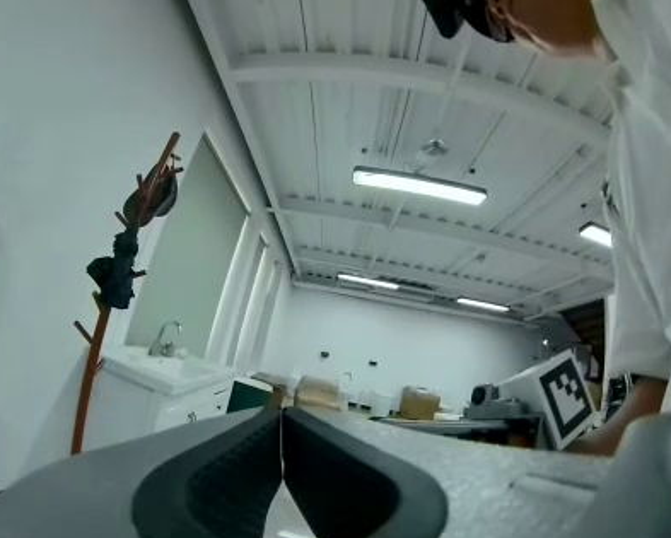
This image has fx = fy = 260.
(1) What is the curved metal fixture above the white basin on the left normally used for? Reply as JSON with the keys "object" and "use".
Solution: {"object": "faucet", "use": "running water into the sink"}
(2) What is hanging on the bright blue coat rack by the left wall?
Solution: The coat rack is reddish-brown, not bright blue, and dark items, including what looks like a cap, are hanging on it.
(3) At what distance from the camera does the spot located at (87, 373) appear? (Unit: cm) A rough figure will do. Say it as you would aloud.
Solution: fifty-one centimetres
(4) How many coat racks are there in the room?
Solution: One coat rack
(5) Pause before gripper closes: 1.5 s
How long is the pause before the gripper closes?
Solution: 1.5 seconds
(6) Checking: how far is point (250, 248) from point (169, 407)? (Unit: cm) A rough figure will do. Say it as you would aloud.
Solution: two hundred forty-five centimetres
(7) What's the camera's distance to point (289, 330)? (Unit: cm) A rough figure will do. Say it as you would aloud.
Solution: five hundred nine centimetres
(8) Between the spot located at (87, 373) and point (105, 118), what's the distance? (Unit: cm) A rough figure will do. Say it as you would aloud.
Solution: one hundred eight centimetres
